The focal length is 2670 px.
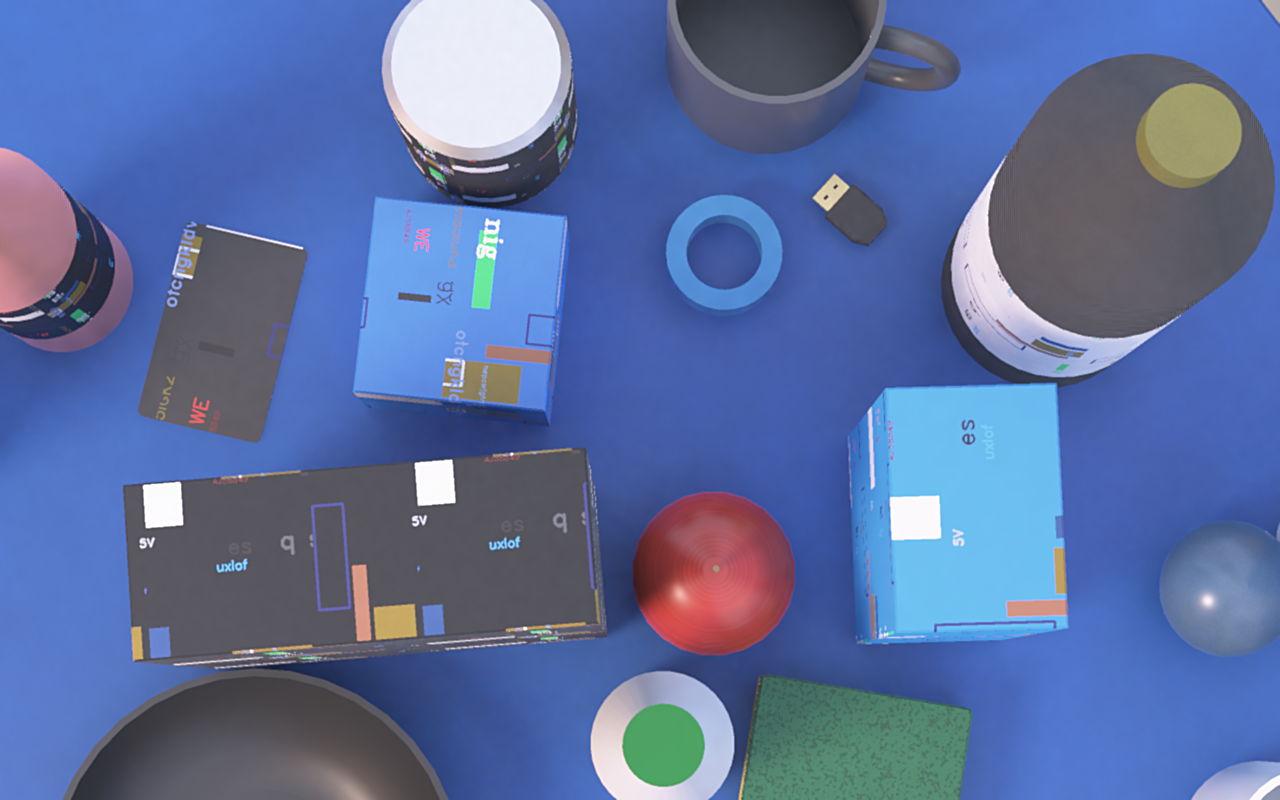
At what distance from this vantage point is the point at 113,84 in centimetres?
115.0

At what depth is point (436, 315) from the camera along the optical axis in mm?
1079

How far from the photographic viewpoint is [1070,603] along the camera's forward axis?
1.12m

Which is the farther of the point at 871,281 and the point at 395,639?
the point at 871,281

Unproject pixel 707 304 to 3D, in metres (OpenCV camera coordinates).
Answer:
(0.028, -0.040, 1.120)

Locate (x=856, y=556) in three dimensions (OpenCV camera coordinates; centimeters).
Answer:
(9.0, 6.5, 110.8)

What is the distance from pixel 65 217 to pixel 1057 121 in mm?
374

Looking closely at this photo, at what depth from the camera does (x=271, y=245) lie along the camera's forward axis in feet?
3.74

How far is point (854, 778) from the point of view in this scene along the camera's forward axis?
1089mm

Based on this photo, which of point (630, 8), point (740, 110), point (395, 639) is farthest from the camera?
point (630, 8)

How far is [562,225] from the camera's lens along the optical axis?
3.553 ft

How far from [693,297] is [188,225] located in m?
0.22

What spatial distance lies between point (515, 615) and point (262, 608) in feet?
0.29

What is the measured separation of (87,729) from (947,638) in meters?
0.36

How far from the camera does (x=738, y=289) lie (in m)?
1.12

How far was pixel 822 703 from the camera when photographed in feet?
3.58

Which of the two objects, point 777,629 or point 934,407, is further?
point 777,629
